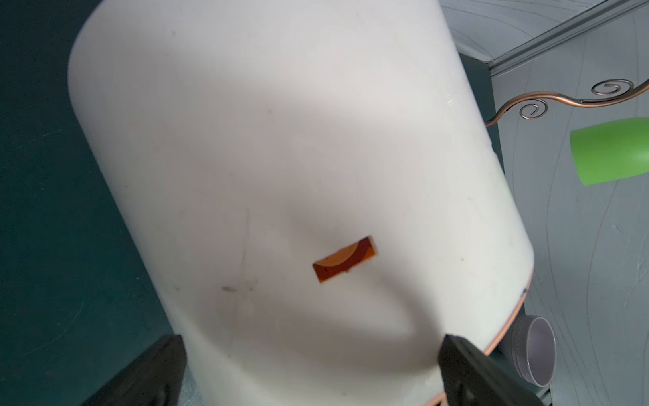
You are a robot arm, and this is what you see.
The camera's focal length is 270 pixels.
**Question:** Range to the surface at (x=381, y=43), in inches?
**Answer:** 3.9 inches.

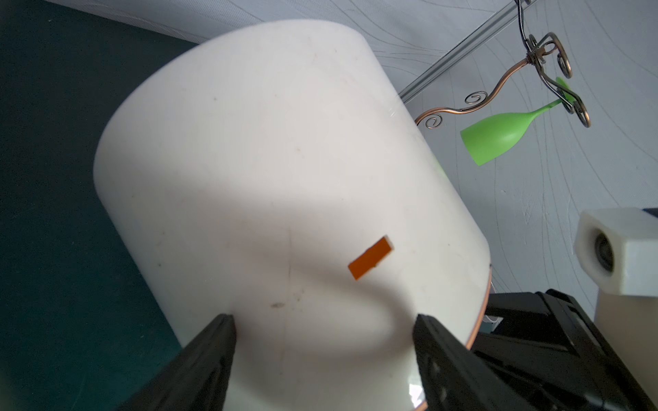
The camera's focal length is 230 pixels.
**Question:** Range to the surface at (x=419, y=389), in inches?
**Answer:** 3.7 inches.

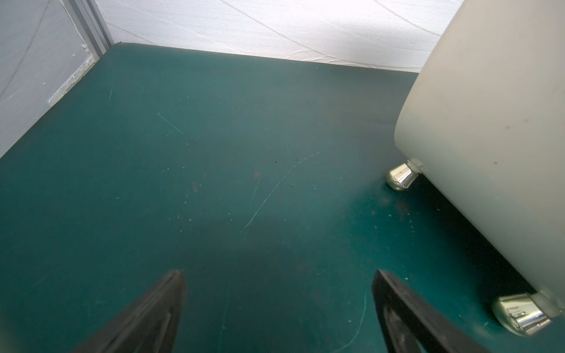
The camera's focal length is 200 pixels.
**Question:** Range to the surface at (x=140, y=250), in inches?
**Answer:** 6.1 inches.

